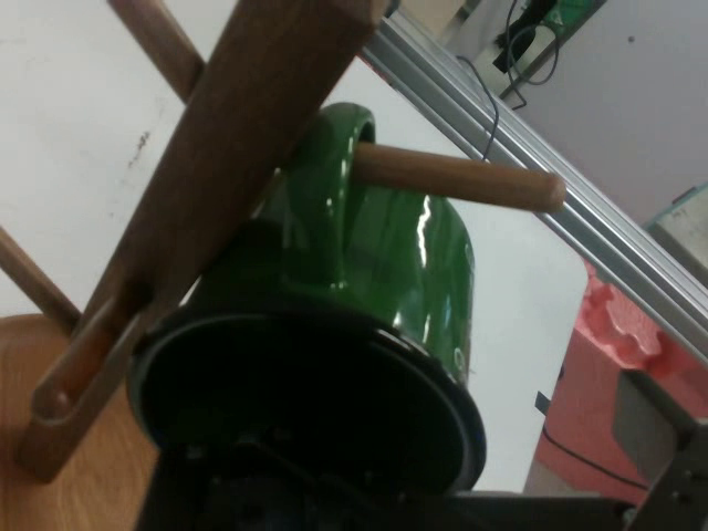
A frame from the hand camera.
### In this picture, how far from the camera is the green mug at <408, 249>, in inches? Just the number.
6.7

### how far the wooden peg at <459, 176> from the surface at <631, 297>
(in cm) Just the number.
90.6

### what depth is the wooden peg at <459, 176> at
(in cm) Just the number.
15.0

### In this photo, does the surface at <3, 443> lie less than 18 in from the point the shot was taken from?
Yep

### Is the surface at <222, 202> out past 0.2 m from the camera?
Nope

